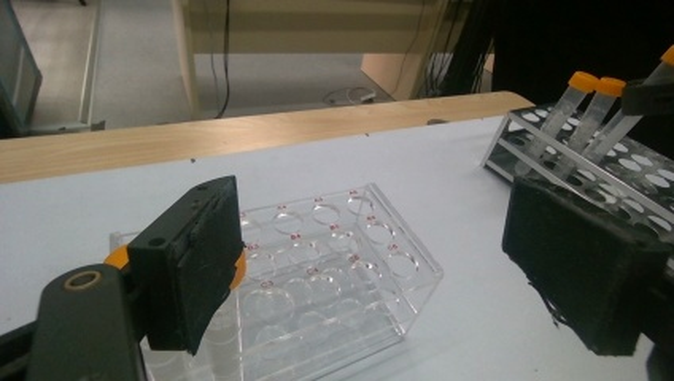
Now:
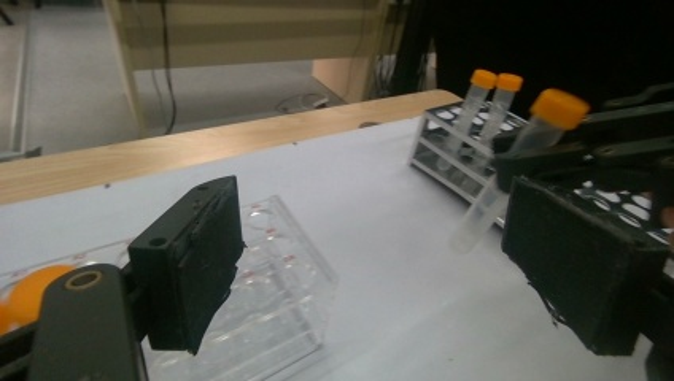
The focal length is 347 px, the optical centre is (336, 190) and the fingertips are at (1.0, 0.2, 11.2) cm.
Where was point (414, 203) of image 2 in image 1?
[491, 205]
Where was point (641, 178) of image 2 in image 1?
out of view
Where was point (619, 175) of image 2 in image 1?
out of view
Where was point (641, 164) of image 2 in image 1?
out of view
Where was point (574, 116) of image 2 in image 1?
out of view
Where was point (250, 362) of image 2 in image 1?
[342, 347]
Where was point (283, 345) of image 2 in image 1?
[376, 333]
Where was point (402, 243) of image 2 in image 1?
[480, 244]
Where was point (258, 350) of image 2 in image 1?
[353, 335]
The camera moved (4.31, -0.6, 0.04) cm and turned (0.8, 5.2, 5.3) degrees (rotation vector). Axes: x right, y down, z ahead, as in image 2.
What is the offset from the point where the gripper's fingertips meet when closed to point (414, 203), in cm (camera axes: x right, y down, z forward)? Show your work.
In image 1: (491, 205)
Lens distortion: small
With the camera's turn undone = (491, 205) rotated by (-0.8, -5.2, -5.3) degrees = (456, 197)
Parallax in x = 456 − 414 = 42 px
Pixels from centre = 456 − 336 = 120 px
Depth = (focal length × move right − pixels from centre × move ahead) ÷ parallax = (347 × 4.31 − 120 × 0.04) ÷ 42 = (1495.57 − 4.8) ÷ 42 = 1490.77 ÷ 42 = 35.5 cm
Right of the camera = (x − centre x) × depth ÷ focal length = (414 − 336) × 35.5 ÷ 347 = 8.0 cm
Down from the camera = (y − centre y) × depth ÷ focal length = (203 − 190) × 35.5 ÷ 347 = 1.3 cm
Offset = (right, down, depth) − fingertips = (8.0, 1.3, 35.5) − (1.0, 0.2, 11.2) = (7.0, 1.1, 24.3) cm
Between the fingers? no
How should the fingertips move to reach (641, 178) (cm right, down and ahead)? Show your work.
In image 1: out of view, so can't triangulate
Depth by eye ≈ 14.7 cm
Right of the camera ≈ 13.1 cm
Down from the camera ≈ -0.5 cm
Offset = (right, down, depth) − fingertips = (13.1, -0.5, 14.7) − (1.0, 0.2, 11.2) = (12.1, -0.7, 3.5) cm
Between the fingers? no
